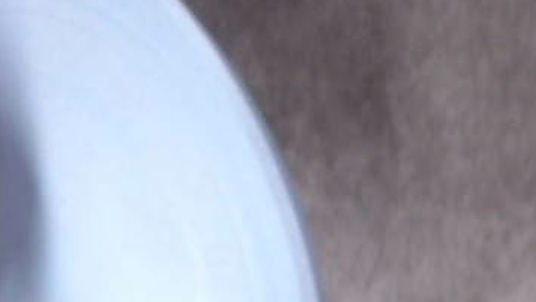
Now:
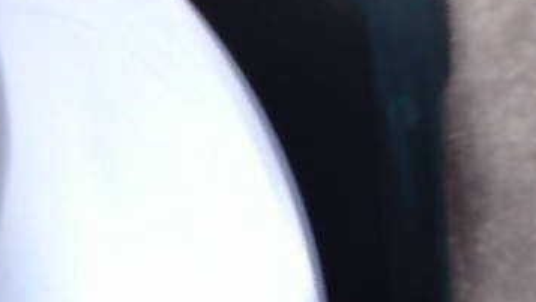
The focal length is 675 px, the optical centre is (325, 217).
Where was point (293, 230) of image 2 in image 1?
moved
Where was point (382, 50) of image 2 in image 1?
out of view
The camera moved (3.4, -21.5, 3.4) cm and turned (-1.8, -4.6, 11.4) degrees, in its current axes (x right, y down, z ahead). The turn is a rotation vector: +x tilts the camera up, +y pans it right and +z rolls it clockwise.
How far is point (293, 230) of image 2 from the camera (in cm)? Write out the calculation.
Match in image 1: it moved, so can't triangulate
Estimated depth: about 11.2 cm
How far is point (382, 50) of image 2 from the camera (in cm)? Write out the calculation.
Match in image 1: out of view, so can't triangulate
Estimated depth: about 12.9 cm
